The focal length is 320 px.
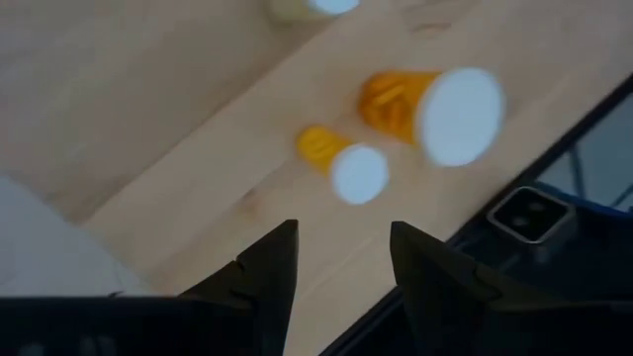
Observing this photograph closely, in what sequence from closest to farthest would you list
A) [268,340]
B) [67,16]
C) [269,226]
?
[268,340] < [67,16] < [269,226]

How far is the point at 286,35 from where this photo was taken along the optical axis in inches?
6.57

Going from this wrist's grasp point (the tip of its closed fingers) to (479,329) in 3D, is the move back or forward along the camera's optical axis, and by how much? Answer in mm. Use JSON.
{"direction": "back", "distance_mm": 52}

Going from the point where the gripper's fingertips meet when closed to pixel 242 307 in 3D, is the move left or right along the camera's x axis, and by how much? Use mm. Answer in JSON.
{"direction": "left", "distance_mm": 23}

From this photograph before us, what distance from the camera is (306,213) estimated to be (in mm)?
210

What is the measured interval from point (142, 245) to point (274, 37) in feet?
0.437

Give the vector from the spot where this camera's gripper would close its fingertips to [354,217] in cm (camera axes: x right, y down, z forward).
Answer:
(1.5, 0.6, 11.7)

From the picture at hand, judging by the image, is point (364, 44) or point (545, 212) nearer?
point (364, 44)

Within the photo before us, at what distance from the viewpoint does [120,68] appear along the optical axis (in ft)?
0.474

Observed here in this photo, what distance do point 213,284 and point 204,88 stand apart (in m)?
0.124

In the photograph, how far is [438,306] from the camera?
72 mm

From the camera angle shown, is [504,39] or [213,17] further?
[504,39]

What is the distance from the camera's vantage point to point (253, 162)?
18.4cm

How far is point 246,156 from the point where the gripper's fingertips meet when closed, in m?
0.094

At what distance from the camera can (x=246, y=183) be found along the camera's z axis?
0.187 metres

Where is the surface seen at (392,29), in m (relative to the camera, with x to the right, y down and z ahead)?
(0.043, -0.090, 0.188)

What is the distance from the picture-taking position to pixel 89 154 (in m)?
0.151

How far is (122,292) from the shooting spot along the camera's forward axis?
0.180 m

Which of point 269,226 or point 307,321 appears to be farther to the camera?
point 307,321

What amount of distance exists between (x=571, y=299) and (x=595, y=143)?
160 mm

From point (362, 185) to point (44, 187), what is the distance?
0.148 metres

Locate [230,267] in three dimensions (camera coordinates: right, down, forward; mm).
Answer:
(-19, 19, 70)

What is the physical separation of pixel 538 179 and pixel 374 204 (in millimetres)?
166

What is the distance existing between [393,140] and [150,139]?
146 millimetres

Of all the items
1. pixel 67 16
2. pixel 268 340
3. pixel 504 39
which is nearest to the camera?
pixel 268 340

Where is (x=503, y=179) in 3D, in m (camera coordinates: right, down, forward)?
(0.160, -0.001, 0.276)

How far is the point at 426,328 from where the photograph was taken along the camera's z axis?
0.078 metres
